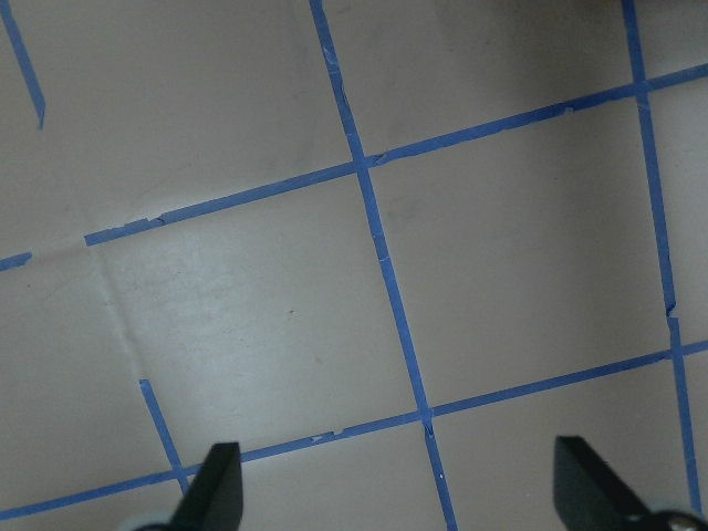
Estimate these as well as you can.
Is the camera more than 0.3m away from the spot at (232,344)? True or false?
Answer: True
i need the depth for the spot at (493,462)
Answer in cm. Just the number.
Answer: 49.4
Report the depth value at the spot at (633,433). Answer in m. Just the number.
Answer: 0.486
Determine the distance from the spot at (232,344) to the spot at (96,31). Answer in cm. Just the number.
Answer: 28.3
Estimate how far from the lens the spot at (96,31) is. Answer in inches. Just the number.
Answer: 16.1
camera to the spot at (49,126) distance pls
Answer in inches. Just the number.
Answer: 16.8
